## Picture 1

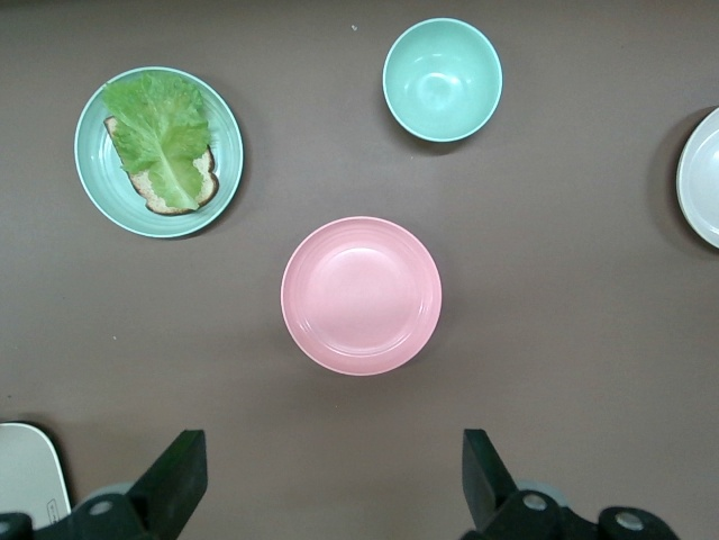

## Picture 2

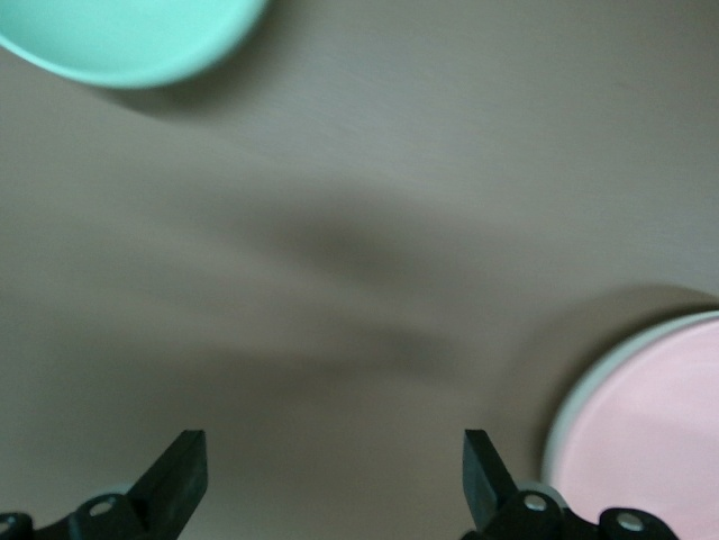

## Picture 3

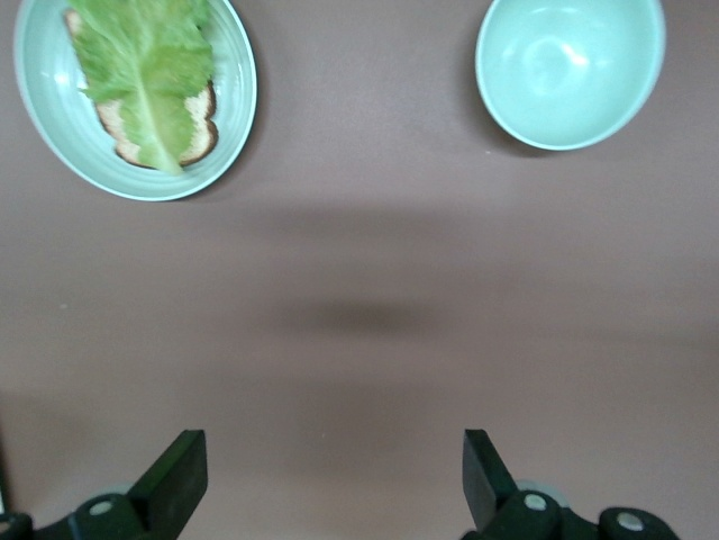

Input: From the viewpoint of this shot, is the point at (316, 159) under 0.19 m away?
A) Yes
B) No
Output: B
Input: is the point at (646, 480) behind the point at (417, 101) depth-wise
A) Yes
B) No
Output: A
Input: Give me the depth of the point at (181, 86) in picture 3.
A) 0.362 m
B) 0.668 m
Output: A
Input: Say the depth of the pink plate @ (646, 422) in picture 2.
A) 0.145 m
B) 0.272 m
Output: B
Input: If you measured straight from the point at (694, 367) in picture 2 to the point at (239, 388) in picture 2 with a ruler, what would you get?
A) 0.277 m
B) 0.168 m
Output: A
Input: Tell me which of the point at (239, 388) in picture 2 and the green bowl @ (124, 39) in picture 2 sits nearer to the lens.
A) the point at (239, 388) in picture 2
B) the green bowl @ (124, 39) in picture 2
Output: B
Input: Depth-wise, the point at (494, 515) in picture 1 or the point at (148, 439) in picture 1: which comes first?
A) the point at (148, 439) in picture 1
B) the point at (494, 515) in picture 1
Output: B
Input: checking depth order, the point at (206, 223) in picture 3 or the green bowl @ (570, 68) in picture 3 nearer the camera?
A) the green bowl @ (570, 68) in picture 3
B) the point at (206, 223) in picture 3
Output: A
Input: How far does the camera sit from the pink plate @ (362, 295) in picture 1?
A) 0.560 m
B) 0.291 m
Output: A
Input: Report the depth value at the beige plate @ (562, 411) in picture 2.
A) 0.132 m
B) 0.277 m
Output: B
